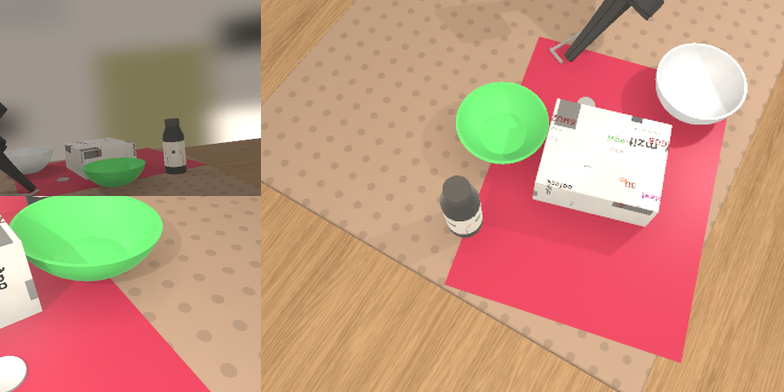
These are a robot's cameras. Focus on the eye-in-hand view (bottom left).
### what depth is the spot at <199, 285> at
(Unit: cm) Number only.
22.6

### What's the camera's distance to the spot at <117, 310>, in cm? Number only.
20.3

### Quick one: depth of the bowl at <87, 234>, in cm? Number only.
27.2

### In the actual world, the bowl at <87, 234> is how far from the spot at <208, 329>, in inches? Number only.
5.9

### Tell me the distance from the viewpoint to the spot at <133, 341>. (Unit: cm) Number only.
18.1

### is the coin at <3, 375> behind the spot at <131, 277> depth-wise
no

